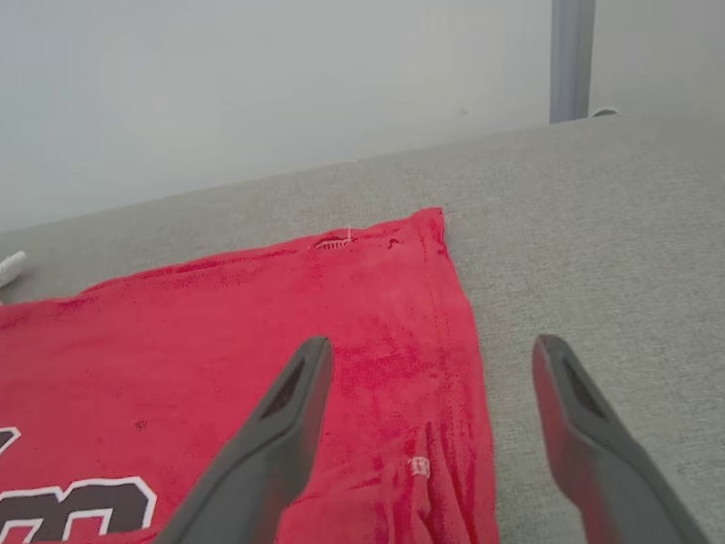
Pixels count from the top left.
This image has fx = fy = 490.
closer one (the pale wall at x=180, y=26, the spot at pixel x=623, y=538)	the spot at pixel x=623, y=538
the spot at pixel x=441, y=211 range from camera	29.1 cm
the spot at pixel x=630, y=12 distance to camera	50.2 cm
